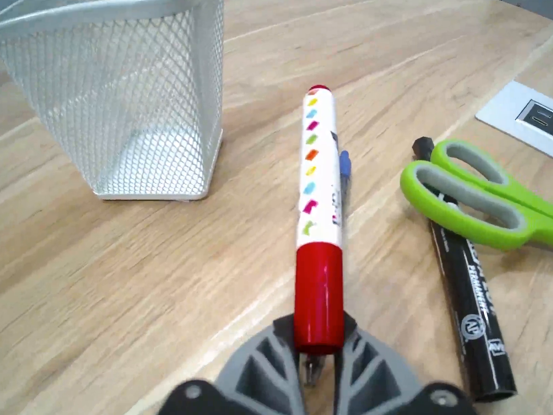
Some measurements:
- How much does the red cap at (x=319, y=313) measure along its longest side? Tell me briefly.
- 3.6 cm end to end.
- Looking at the red cap at (x=319, y=313), how wide is it? Tell me briefly.
- Around 1.5 cm across.
- How far from the camera would you say the scissors at (x=526, y=217) is? Tell me briefly.
- Depth: 16.2 cm.
